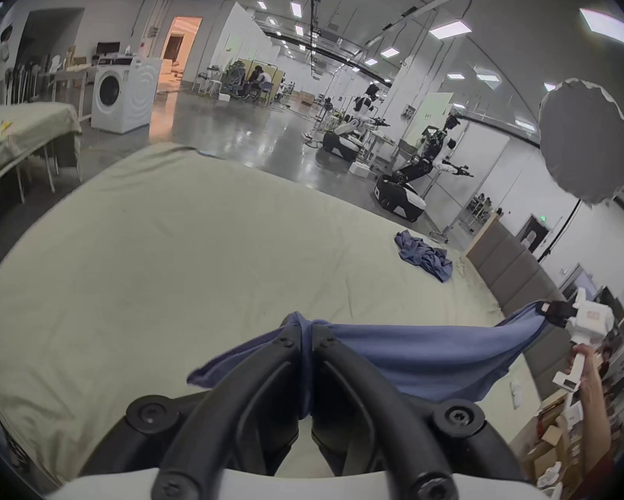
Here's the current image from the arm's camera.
### Of the surface at (199, 288) and the surface at (365, 103), which has the smaller depth?
surface at (199, 288)

### Of the surface at (442, 205) and the surface at (305, 53), which has the smaller depth?
surface at (442, 205)

### Of the surface at (424, 247) and the surface at (416, 103), which has the smaller depth?
surface at (424, 247)

### Work out how far the surface at (442, 205) is from the surface at (305, 53). (Unit: m) Round it. Leave out the unit.
6.3

### Taking 1 m as the threshold, is the surface at (342, 194) beyond it from the camera? Yes or no?
yes

